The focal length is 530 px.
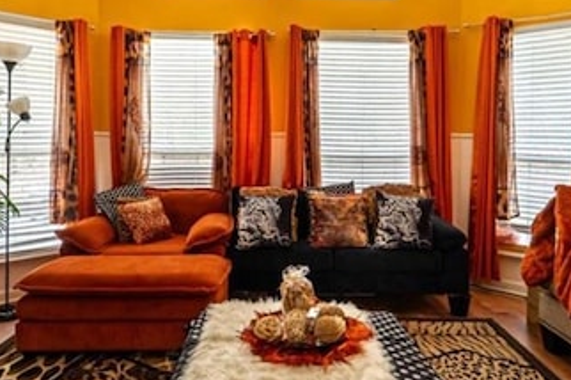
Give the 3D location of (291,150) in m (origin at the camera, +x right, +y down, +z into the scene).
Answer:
(0.04, -0.33, 4.47)

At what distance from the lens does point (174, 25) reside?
4509 mm

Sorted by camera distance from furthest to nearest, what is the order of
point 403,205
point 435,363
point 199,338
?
point 403,205 > point 435,363 > point 199,338

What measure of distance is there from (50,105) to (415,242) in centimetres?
306

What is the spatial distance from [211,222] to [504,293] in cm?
244

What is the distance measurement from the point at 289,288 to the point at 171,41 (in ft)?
9.71

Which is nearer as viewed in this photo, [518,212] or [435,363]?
[435,363]

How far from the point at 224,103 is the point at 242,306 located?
232 cm

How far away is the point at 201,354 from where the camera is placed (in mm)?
2005

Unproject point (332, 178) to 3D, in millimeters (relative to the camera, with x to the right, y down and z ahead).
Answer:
(404, -100, 4670)

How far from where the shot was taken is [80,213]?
13.9 ft

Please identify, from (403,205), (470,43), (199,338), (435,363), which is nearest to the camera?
(199,338)

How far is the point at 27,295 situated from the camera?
2.98 m

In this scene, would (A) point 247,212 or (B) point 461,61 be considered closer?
(A) point 247,212

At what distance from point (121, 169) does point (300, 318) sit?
2.80 meters

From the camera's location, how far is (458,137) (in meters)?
4.64

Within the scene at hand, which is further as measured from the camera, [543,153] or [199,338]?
[543,153]

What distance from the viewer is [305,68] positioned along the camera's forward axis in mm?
4495

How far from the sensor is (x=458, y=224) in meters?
4.67

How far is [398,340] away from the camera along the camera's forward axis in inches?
86.6

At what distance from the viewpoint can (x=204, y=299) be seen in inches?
118

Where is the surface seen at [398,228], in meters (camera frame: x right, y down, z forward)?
(0.80, 0.27, 3.82)

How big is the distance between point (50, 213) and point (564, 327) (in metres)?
3.70
